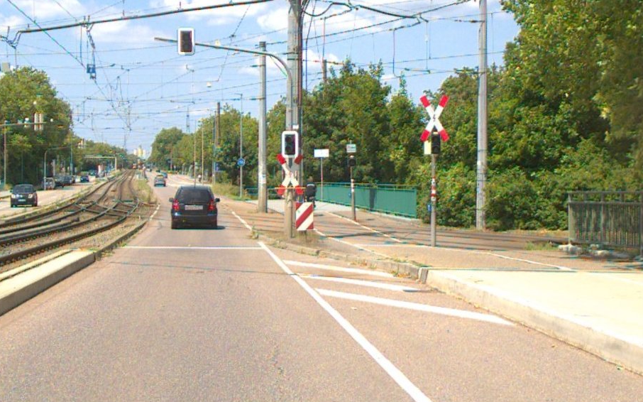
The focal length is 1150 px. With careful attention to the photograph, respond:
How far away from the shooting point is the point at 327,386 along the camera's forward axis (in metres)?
9.33

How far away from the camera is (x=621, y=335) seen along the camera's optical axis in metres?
11.2

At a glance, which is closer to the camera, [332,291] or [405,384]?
[405,384]

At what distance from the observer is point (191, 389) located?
29.9 feet

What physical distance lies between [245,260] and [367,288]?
771 cm

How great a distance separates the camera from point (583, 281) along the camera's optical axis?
16.8m

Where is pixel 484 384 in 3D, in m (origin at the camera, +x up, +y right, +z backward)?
(-1.43, 1.33, -9.52)

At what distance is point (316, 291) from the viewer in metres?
18.2

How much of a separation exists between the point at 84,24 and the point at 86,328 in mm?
30098

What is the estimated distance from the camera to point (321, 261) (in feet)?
87.1

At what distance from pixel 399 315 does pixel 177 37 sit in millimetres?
20954

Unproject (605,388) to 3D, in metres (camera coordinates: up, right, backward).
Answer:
(-1.45, 2.30, -9.52)

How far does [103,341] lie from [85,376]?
2.29 meters

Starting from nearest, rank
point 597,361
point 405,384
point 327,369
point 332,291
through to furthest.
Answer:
1. point 405,384
2. point 327,369
3. point 597,361
4. point 332,291

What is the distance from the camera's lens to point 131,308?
49.8 ft

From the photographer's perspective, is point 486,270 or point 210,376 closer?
point 210,376

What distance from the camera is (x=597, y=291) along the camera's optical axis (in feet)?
50.4

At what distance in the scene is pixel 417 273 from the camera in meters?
21.8

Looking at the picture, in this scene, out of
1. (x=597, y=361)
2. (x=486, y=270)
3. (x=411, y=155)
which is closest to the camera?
(x=597, y=361)

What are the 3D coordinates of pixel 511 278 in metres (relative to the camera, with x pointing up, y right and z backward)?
(-1.13, 2.91, -17.88)

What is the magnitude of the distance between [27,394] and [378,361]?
3.52 meters

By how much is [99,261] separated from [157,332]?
42.7ft

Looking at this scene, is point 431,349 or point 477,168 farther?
point 477,168
